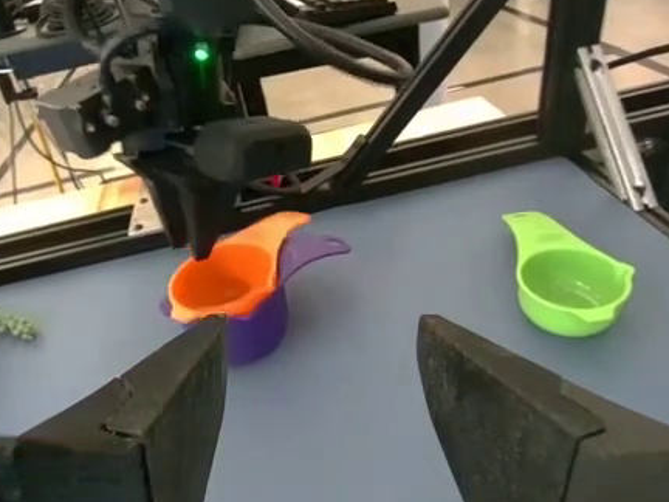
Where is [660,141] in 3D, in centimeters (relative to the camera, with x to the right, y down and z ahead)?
(32.8, -11.1, 54.5)

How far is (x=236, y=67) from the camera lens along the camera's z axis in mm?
782

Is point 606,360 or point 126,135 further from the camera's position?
point 606,360

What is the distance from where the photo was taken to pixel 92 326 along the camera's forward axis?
16.24 inches

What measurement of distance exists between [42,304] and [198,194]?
25.0 cm

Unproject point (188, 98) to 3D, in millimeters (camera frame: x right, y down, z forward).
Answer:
(-85, -89, 283)

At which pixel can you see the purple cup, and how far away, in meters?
(271, 318), 0.348 meters

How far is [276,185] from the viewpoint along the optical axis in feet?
1.67

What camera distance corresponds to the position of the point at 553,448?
6.6 cm

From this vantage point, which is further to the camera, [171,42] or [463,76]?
[463,76]

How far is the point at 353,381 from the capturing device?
340mm

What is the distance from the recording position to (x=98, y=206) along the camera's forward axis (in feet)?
1.80

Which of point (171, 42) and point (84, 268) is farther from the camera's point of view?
point (84, 268)

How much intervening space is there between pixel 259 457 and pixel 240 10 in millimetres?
251

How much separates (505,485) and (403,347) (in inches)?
11.21

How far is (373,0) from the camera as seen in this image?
2.628 feet

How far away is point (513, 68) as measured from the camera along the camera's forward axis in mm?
2829

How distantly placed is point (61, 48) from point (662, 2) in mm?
3347
